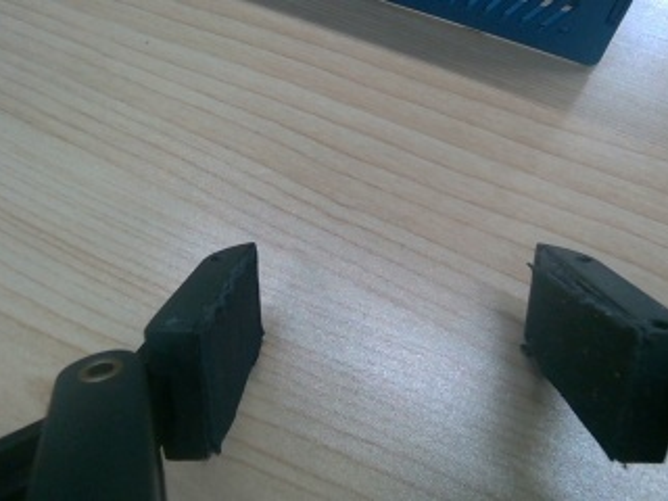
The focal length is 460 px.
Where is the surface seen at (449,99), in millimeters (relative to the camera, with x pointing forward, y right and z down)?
(146, 38, -49)

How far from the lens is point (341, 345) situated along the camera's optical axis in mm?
107

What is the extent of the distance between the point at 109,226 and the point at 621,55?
17.6 centimetres

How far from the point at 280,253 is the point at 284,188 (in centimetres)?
2.1

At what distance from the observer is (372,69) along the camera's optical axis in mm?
154

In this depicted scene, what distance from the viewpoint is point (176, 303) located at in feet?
0.236

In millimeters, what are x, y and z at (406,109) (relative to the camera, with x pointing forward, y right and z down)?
(144, 23, -45)

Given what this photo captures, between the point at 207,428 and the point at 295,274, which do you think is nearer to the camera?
the point at 207,428

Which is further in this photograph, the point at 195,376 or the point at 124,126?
the point at 124,126

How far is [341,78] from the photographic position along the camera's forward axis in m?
0.153

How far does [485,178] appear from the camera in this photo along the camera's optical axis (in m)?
0.130

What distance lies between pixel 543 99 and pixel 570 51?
2.3cm

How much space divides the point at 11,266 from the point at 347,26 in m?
0.132

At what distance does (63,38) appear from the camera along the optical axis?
0.169 metres

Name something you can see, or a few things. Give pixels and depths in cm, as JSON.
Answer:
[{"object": "rack", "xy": [541, 26], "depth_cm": 14.9}]

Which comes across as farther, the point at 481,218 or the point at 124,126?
the point at 124,126

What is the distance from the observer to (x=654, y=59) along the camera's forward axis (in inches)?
5.98

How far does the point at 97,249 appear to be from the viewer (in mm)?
124
